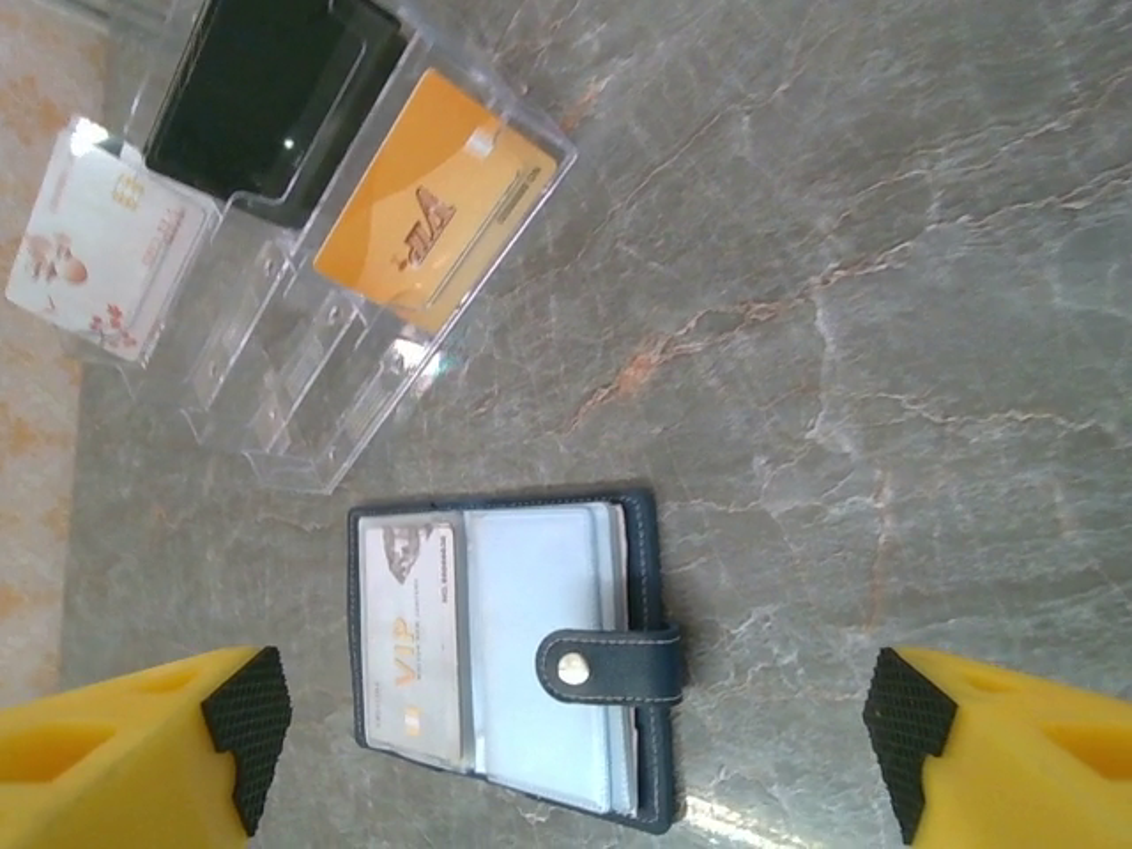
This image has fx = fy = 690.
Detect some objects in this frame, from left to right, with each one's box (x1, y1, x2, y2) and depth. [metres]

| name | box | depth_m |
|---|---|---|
| white card | [7, 119, 209, 361] | 0.276 |
| clear acrylic display stand | [119, 0, 575, 493] | 0.306 |
| black smartphone | [145, 0, 407, 228] | 0.237 |
| orange card | [313, 71, 557, 333] | 0.248 |
| dark blue card holder | [348, 488, 683, 833] | 0.195 |
| white card | [359, 516, 467, 769] | 0.270 |

